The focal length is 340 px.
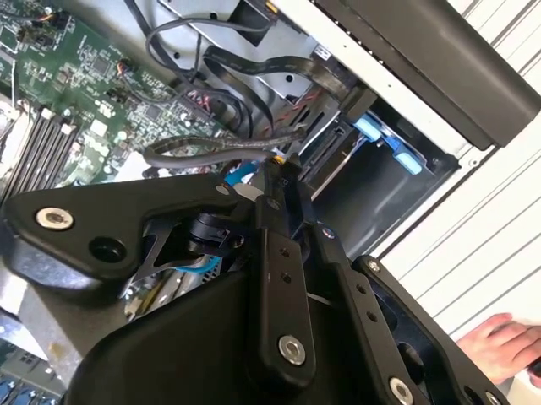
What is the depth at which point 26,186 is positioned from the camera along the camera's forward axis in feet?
1.143

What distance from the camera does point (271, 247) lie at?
0.095 m

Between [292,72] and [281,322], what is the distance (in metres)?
0.103

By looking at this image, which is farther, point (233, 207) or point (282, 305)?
point (233, 207)

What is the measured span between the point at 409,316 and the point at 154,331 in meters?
0.075

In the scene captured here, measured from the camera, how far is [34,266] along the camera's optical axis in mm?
65

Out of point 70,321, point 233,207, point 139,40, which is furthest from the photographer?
point 139,40

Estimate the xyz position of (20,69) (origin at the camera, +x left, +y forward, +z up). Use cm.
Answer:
(22.9, 30.4, 12.1)

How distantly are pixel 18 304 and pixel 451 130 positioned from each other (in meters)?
0.181

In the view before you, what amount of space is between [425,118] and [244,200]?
103 mm

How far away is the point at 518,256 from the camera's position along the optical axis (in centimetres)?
37.6

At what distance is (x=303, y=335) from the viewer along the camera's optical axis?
0.072 m

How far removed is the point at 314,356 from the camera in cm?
6.9

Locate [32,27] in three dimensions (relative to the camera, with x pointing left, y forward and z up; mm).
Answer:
(204, 286, 150)

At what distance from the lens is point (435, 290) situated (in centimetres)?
40.0

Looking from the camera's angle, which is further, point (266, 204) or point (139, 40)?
point (139, 40)

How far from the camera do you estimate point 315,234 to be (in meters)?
0.123

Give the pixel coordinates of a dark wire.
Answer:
(221,148)
